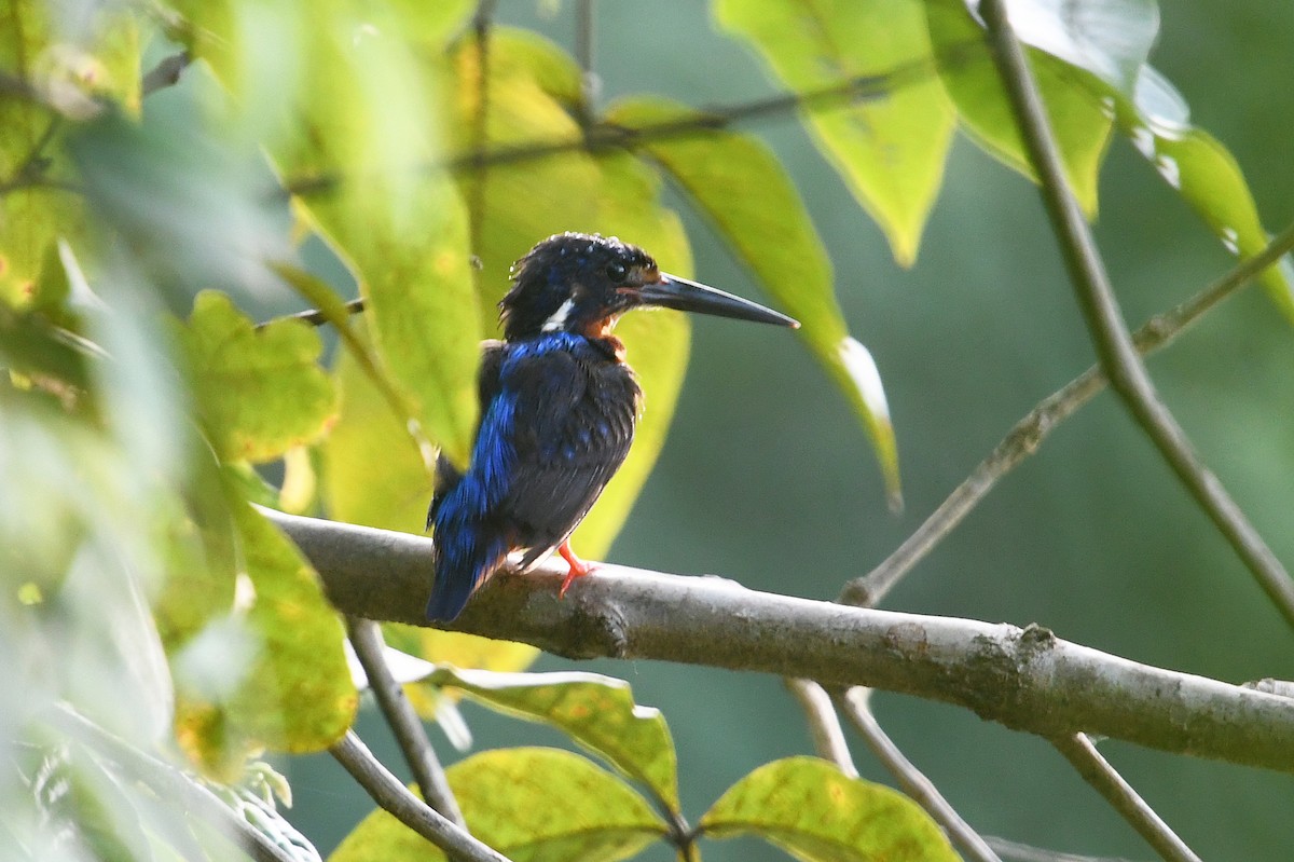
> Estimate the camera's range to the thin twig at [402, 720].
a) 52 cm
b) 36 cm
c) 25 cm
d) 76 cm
a) 52 cm
